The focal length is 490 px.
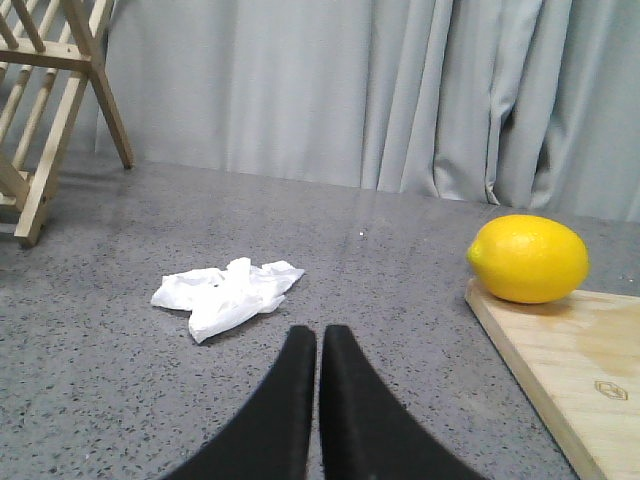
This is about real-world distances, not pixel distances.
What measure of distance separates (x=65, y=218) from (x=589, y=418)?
439 millimetres

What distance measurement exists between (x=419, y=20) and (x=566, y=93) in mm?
233

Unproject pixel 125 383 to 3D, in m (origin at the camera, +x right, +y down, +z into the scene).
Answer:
(-0.101, 0.085, 0.257)

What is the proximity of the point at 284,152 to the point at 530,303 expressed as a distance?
43.7 cm

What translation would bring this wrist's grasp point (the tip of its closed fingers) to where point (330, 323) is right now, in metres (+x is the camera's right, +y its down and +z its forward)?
(0.007, 0.039, 0.225)

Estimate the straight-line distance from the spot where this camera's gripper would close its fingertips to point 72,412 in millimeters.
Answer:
175

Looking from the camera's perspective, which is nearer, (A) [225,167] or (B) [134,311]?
(B) [134,311]

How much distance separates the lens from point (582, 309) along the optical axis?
373 millimetres

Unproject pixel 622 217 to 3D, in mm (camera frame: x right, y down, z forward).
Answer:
(457, -3, 754)

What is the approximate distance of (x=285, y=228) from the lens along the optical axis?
1.683 feet

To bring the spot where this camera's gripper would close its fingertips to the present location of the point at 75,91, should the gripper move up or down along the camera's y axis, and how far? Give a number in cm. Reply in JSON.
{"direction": "up", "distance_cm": 15.1}

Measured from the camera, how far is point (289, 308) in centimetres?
35.3

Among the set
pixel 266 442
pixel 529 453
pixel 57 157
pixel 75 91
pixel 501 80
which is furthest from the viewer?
pixel 501 80

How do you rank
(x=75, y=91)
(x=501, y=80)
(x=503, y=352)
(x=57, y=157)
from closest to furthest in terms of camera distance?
(x=503, y=352), (x=57, y=157), (x=75, y=91), (x=501, y=80)

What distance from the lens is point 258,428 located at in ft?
0.234

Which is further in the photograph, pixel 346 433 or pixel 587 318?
pixel 587 318

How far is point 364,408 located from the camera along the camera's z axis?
78mm

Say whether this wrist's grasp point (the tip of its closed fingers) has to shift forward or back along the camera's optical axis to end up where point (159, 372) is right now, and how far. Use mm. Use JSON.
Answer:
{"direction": "forward", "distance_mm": 152}

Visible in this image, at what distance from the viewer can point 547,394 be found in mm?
266

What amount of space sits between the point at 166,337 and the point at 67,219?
0.733 feet

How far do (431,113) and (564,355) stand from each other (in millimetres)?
440

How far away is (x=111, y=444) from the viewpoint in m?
0.219

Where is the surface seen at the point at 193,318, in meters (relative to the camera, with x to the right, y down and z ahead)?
(-0.077, 0.060, 0.300)

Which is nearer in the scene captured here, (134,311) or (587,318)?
(134,311)

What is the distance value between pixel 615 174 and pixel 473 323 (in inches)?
20.36

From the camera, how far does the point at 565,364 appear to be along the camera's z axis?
0.968 ft

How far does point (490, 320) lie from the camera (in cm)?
34.7
